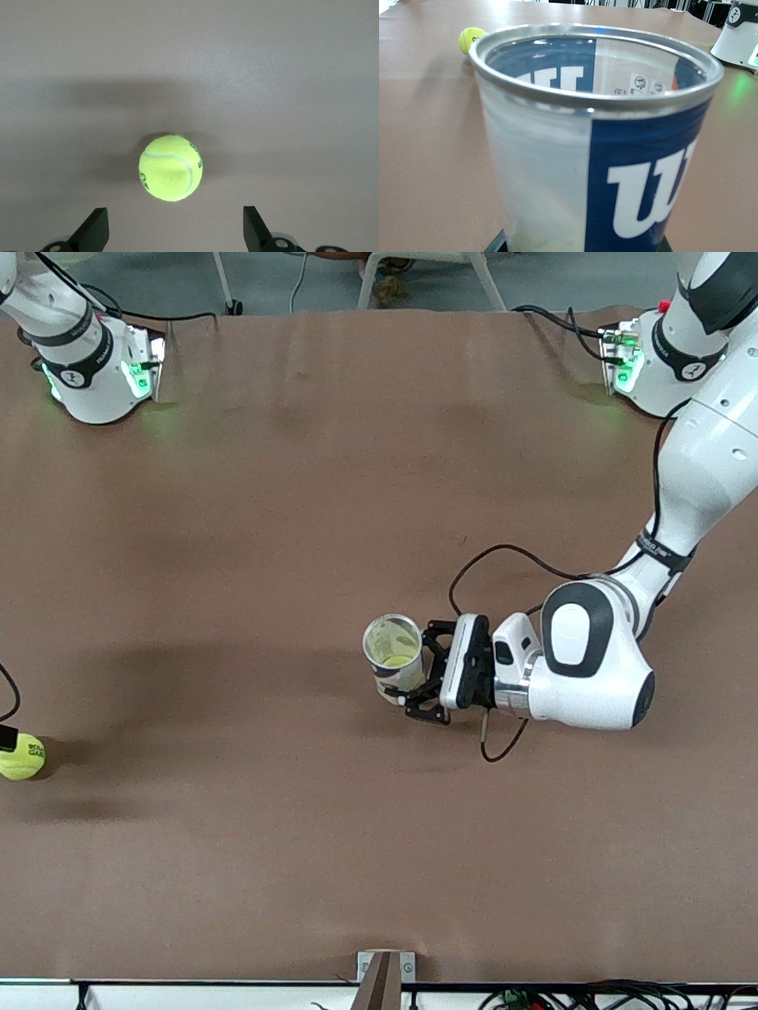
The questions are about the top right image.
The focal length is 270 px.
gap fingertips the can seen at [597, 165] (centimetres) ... 10.4
